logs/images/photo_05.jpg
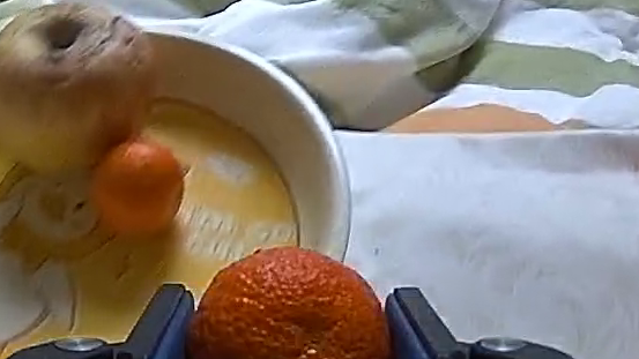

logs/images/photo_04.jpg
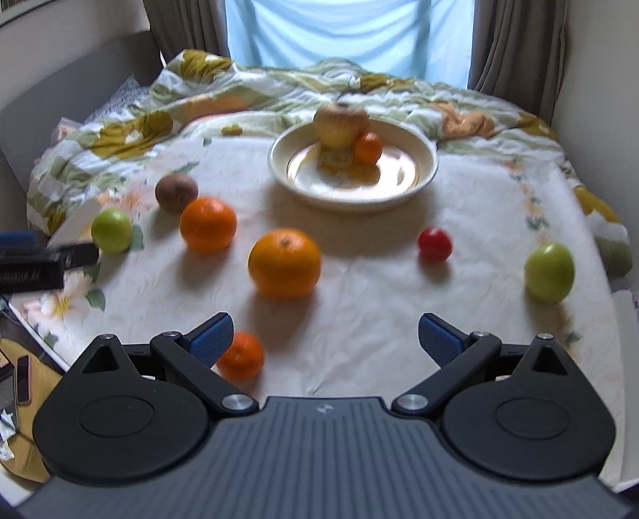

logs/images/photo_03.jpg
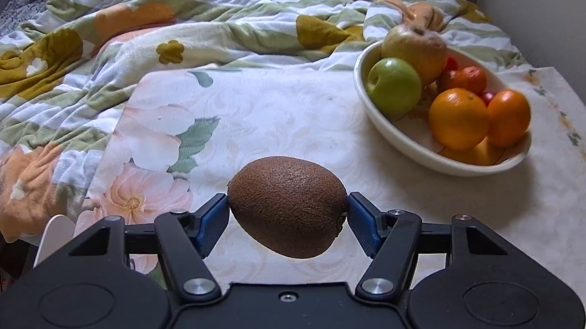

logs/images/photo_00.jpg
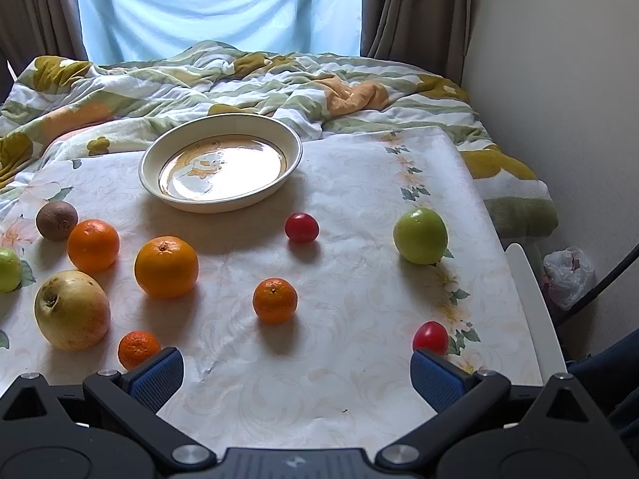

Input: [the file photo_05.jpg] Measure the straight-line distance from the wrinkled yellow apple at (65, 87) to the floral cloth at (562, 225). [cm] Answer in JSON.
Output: {"estimate_cm": 20.1}
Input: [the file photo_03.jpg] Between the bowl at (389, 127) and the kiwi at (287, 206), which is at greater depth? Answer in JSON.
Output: {"estimate": "bowl"}
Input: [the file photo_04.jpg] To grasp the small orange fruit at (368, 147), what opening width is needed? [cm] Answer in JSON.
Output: {"estimate_cm": 3.3}
